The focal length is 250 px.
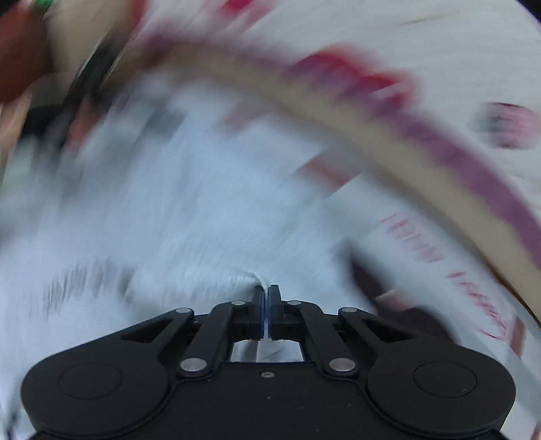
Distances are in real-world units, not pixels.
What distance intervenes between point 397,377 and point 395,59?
375mm

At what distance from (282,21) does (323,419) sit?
0.497 metres

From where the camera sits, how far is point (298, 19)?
0.309m

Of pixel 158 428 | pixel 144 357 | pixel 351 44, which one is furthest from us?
pixel 351 44

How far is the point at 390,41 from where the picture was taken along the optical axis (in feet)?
0.798

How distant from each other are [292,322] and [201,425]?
59 millimetres

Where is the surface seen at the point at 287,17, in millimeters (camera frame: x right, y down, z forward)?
(34, -370, 317)

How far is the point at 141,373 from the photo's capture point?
0.049m

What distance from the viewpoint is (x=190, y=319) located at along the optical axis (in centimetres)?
8.4

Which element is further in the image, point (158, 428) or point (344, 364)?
point (344, 364)

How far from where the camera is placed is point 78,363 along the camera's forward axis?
4.6cm

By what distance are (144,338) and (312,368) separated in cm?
5.4

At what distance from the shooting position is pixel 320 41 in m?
0.315

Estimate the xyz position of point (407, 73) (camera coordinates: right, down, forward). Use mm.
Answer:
(194, -218, 257)

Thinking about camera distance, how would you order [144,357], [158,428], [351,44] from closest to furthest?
[158,428]
[144,357]
[351,44]

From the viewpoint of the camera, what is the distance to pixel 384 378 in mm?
48

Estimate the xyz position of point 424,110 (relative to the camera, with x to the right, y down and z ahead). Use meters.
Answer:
(0.219, -0.169, 0.272)

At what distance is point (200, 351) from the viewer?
6.1 cm

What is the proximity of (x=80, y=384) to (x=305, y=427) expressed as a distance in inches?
2.05

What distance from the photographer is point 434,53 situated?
0.212m

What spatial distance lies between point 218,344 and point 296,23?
463mm

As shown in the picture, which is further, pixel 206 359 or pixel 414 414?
pixel 206 359

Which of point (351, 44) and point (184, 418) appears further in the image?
point (351, 44)
